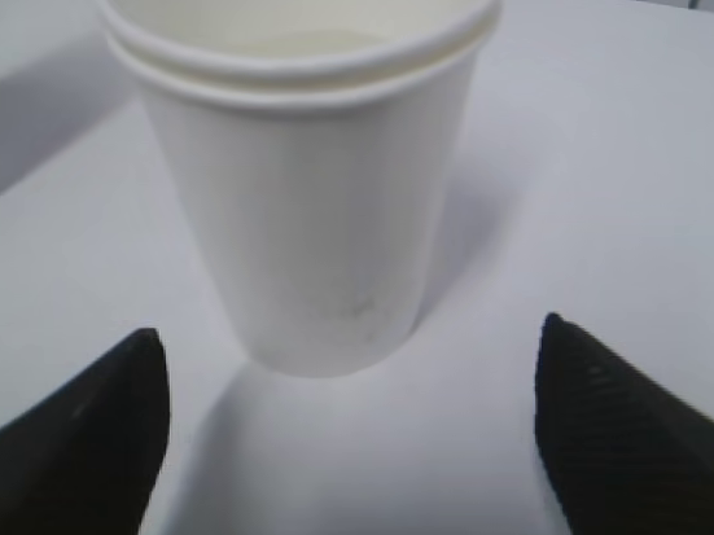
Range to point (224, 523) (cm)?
14.2 cm or so.
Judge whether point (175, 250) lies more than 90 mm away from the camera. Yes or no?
Yes
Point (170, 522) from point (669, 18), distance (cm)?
~31.0 cm
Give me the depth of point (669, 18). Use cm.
The depth is 30.7 cm.
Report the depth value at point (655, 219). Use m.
Its depth is about 0.206 m.
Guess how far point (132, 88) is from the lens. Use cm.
It's 27.1 cm away.
